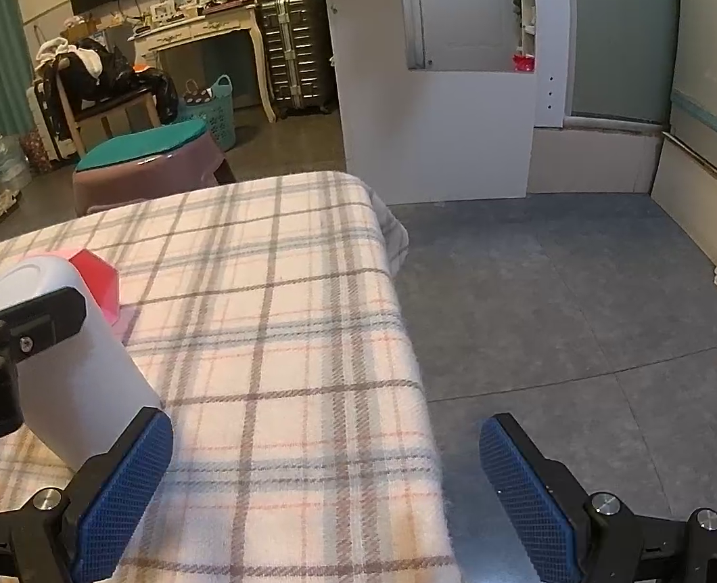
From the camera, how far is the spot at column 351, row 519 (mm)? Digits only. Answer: 159
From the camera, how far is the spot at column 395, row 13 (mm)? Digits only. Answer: 957
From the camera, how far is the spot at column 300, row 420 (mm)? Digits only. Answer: 200
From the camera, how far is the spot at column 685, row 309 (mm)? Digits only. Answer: 902
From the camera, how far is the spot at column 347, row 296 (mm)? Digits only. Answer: 266
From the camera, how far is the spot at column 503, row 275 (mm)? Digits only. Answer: 1069
